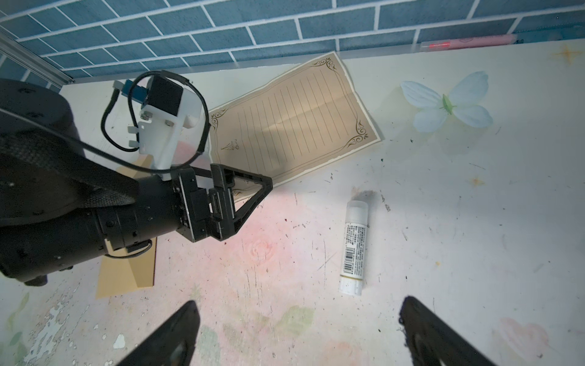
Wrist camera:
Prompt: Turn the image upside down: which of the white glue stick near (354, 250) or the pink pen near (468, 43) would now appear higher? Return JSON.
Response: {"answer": "the white glue stick"}

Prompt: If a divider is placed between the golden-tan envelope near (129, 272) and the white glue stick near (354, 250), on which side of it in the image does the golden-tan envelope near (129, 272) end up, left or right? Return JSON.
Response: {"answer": "left"}

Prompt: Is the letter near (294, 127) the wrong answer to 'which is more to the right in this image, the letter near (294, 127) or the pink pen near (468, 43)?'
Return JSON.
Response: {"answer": "yes"}

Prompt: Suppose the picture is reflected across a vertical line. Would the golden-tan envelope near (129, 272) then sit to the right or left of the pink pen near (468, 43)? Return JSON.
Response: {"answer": "right"}

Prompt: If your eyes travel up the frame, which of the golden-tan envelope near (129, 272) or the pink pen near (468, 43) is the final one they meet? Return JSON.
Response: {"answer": "the pink pen"}

